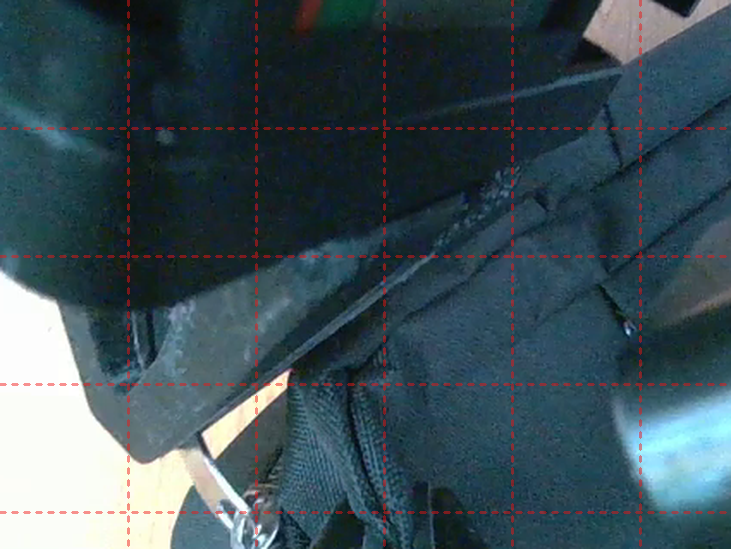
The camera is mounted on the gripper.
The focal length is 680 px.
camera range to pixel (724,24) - 19.4cm
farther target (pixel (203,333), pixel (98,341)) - pixel (98,341)
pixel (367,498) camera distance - 9.2cm
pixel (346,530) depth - 7.5cm
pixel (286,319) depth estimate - 6.4cm
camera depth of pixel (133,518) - 19.5cm
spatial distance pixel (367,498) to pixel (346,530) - 1.7cm
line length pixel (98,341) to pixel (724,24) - 19.2cm
